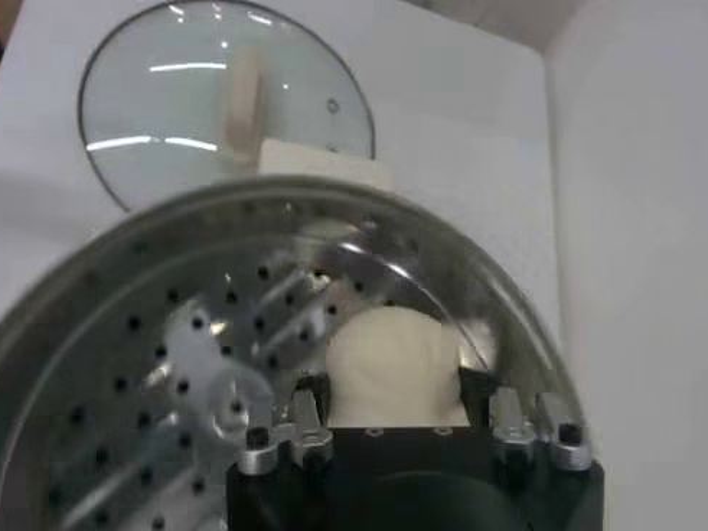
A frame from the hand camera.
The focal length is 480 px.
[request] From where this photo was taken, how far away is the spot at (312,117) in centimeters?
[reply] 51.6
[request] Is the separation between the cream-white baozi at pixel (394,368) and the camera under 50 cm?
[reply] yep
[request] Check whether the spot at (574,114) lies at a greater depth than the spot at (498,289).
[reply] yep
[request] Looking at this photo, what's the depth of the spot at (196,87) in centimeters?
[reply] 49.0
